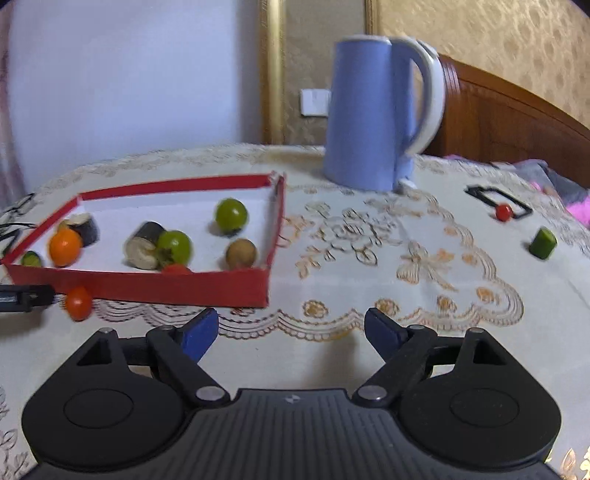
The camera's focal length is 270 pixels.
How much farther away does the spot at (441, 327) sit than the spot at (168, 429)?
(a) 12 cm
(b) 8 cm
a

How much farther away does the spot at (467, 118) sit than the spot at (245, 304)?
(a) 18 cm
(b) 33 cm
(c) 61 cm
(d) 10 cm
c

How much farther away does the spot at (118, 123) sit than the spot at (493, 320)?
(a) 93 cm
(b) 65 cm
b

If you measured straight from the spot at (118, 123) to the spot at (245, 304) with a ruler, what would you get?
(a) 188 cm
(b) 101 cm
b

